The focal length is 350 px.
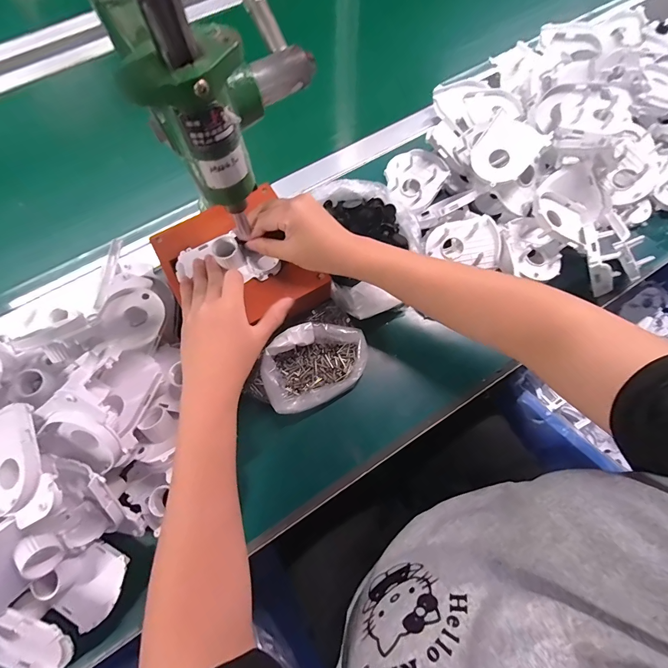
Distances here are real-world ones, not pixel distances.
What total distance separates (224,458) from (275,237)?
0.690ft

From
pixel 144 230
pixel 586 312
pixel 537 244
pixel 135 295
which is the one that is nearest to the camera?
pixel 586 312

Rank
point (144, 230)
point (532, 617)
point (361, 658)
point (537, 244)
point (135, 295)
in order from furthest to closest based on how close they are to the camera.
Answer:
1. point (144, 230)
2. point (537, 244)
3. point (135, 295)
4. point (361, 658)
5. point (532, 617)

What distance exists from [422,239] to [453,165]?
114 mm

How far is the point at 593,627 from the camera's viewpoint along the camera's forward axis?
0.608ft

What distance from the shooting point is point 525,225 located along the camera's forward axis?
16.57 inches

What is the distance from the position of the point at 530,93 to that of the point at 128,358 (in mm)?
634

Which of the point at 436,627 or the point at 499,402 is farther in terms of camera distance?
the point at 499,402

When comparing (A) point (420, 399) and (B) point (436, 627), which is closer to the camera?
(B) point (436, 627)

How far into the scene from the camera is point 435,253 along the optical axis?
42.3cm

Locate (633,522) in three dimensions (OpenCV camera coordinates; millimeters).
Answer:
(182, 114, 211)

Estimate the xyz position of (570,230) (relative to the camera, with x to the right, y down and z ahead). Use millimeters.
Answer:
(288, -127, 425)

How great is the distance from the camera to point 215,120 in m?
0.22

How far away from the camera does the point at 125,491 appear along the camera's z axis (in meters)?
0.35

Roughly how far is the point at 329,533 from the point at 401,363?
26.8cm

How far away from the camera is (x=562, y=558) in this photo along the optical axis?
225mm

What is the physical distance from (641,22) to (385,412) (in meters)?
0.72

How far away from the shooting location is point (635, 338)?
0.874 ft

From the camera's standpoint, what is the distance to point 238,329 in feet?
1.02

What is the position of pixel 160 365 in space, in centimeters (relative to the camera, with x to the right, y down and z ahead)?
(-17.0, 3.1, 34.2)

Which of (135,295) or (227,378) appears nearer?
(227,378)

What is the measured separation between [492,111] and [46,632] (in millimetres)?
757

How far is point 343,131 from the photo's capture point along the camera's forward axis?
3.421 feet
